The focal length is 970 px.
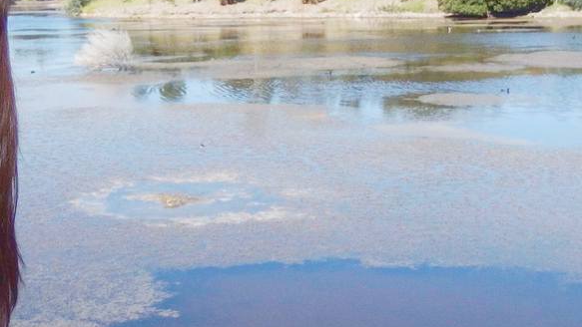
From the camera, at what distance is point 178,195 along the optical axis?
32.7ft

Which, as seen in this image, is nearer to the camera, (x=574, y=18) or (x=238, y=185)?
(x=238, y=185)

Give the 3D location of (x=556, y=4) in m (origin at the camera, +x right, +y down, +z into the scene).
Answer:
(16.03, -9.61, 61.29)

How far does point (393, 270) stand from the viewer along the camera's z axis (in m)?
7.53

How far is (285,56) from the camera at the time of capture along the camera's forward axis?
2838cm

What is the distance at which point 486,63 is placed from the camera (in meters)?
25.0

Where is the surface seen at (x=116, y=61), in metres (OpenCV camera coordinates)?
(-4.49, -2.63, 24.81)

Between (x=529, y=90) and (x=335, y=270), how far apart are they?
12.2m

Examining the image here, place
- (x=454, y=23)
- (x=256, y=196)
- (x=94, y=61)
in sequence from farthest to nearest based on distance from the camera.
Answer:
(x=454, y=23) > (x=94, y=61) > (x=256, y=196)

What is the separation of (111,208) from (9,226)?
8.00 meters

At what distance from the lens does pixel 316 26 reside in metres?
50.1

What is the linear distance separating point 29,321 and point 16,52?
90.8 ft

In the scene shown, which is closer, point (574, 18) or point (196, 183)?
point (196, 183)

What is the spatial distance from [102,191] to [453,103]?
27.4ft

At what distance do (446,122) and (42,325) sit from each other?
939 cm

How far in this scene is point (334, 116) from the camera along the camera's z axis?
15.7 meters

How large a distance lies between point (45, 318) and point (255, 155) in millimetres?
5972

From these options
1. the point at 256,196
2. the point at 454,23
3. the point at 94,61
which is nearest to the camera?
the point at 256,196

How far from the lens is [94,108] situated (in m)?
16.9

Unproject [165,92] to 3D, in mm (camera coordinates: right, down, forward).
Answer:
(-2519, -1426, 19356)

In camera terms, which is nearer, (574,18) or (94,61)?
(94,61)

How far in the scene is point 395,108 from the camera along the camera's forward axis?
1644 cm

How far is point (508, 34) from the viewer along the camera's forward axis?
39488mm
